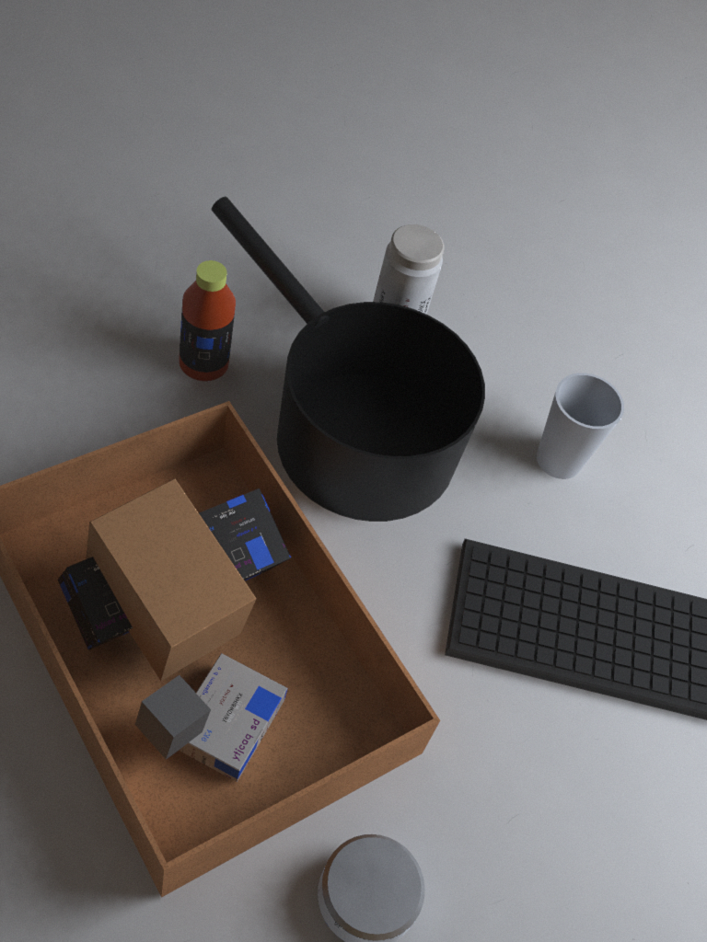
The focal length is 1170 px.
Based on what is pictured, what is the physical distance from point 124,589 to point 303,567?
0.21 metres

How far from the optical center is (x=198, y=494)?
117.9 centimetres

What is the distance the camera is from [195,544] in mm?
988

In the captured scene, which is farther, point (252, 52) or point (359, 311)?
point (252, 52)

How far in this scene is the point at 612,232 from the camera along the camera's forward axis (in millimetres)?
1514

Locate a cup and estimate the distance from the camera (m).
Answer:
(573,437), 1.197 m

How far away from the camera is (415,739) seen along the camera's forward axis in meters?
1.00

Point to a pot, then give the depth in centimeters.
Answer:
(368, 397), 128.5 centimeters

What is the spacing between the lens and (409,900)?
3.118ft

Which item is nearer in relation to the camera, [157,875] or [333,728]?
[157,875]

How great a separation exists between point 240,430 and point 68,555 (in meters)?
0.20

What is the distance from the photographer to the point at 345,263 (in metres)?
1.40

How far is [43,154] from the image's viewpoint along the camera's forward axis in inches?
56.25

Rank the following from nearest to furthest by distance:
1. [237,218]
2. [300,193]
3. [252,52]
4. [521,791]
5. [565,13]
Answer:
[521,791]
[237,218]
[300,193]
[252,52]
[565,13]

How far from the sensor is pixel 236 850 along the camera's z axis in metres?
0.97

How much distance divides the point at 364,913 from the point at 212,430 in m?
0.49

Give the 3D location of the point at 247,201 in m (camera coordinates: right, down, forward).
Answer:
(-0.130, -0.330, 1.438)

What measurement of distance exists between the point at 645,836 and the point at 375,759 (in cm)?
26.7

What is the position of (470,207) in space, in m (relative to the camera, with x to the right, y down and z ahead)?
(0.150, -0.336, 1.498)
